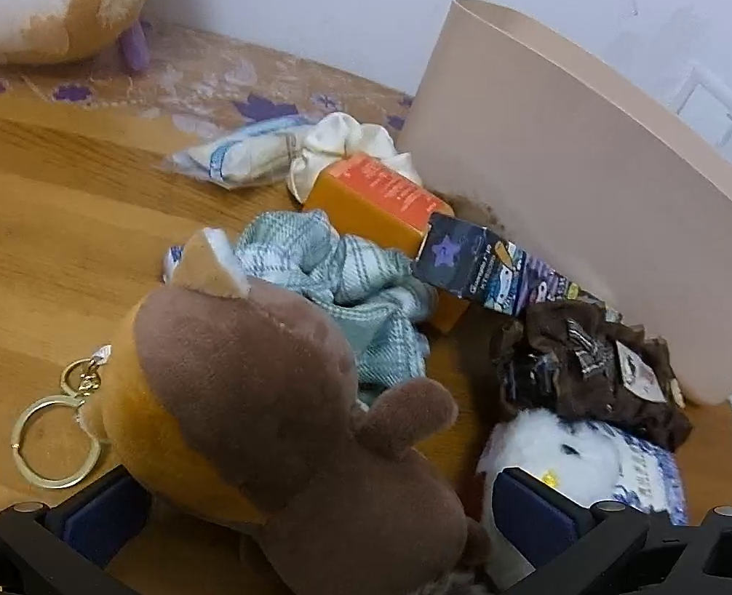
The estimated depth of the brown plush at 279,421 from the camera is 4.3 in.
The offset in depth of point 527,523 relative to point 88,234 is -3.7 in.
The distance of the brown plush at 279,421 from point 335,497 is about 0.8 in.
